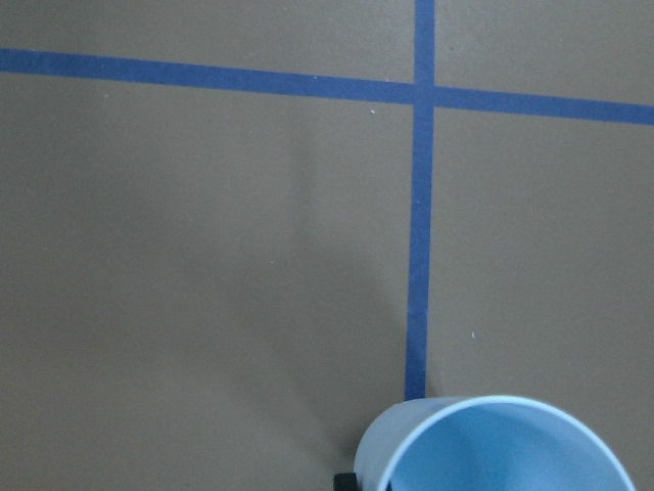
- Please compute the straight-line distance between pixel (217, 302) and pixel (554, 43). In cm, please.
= 20.4
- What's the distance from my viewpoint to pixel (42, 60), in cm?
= 19.9
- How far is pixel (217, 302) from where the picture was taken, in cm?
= 20.8
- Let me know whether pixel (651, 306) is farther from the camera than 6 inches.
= Yep
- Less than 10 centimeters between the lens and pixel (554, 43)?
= Nope
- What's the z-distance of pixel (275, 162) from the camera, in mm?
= 212
